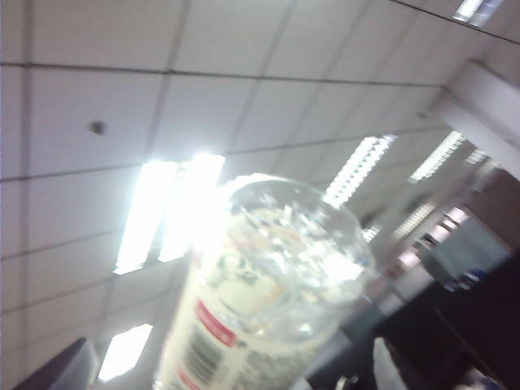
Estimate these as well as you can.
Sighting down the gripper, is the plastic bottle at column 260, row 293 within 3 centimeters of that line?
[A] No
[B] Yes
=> [B] Yes
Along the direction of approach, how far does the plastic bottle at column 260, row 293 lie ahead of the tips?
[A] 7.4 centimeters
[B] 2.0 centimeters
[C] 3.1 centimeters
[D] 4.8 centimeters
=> [C] 3.1 centimeters
